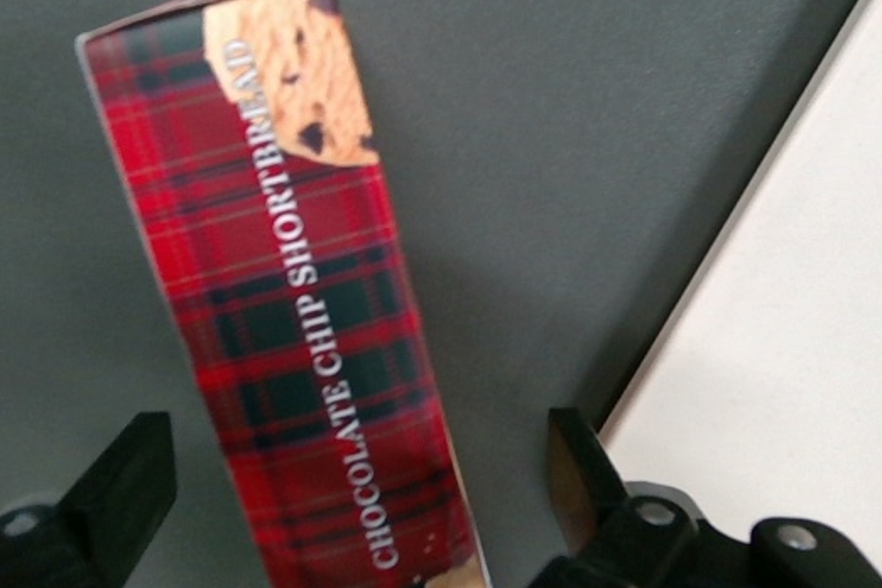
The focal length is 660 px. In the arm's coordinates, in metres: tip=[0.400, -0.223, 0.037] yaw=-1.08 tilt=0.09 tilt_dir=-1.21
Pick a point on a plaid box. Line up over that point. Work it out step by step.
Plaid box: at (301, 296)
Where the gripper would land: (355, 412)
Offset right in the picture ≈ -0.009 m
Offset up in the picture ≈ 0.048 m
Picture right, in the arm's axes = (cos(yaw), sin(yaw)) = (cos(-1.08), sin(-1.08)) = (0.471, -0.882)
Picture up, in the arm's axes = (-sin(yaw), cos(yaw)) = (0.882, 0.471)
Move = offset right × picture right + offset up × picture up = -0.009 × (0.471, -0.882) + 0.048 × (0.882, 0.471) = (0.038, 0.031) m
Target = tip + move = (0.400, -0.223) + (0.038, 0.031) = (0.438, -0.192) m
Length of the move = √(0.038² + 0.031²) = 0.049 m
Lined up before moving (within 0.02 m)? 0.049 ≥ 0.02, so no
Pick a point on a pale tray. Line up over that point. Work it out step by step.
Pale tray: at (805, 347)
Where the gripper would land: (355, 412)
Offset right in the picture ≈ 0.143 m
Offset up in the picture ≈ -0.004 m
Picture right, in the arm's axes = (cos(yaw), sin(yaw)) = (cos(-1.08), sin(-1.08)) = (0.471, -0.882)
Picture up, in the arm's axes = (-sin(yaw), cos(yaw)) = (0.882, 0.471)
Move = offset right × picture right + offset up × picture up = 0.143 × (0.471, -0.882) + (-0.004) × (0.882, 0.471) = (0.064, -0.128) m
Target = tip + move = (0.400, -0.223) + (0.064, -0.128) = (0.464, -0.351) m
Length of the move = √(0.064² + (-0.128)²) = 0.143 m
Lined up before moving (within 0.02 m)? 0.143 ≥ 0.02, so no
